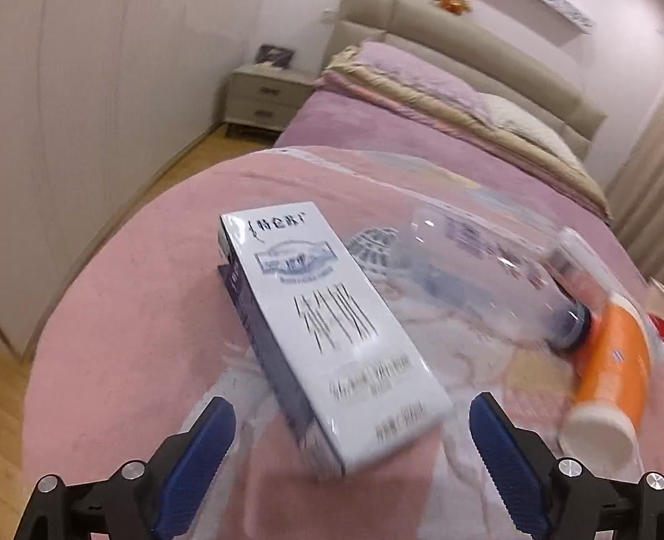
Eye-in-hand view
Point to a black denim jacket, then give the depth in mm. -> Not visible.
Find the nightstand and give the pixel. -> (265, 95)
